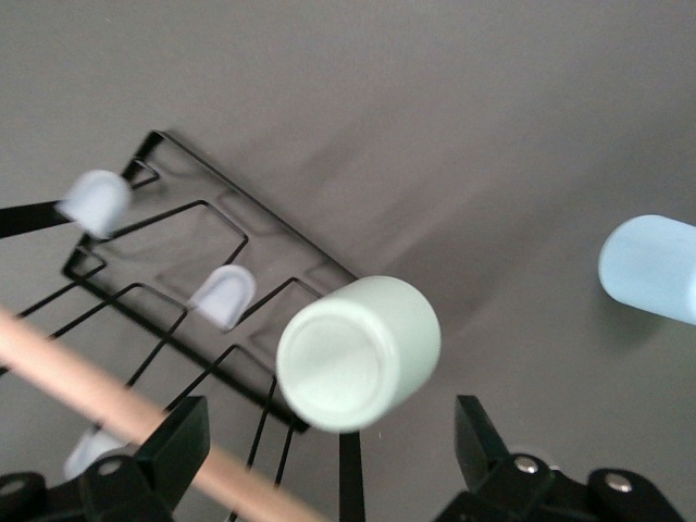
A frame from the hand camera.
(1) Can you tell how far the grey-green cup is from the camera, in cm?
Solution: ~17.0 centimeters
(2) Point to a light blue cup.
Solution: <650, 268>
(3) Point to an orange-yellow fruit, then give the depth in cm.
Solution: not visible
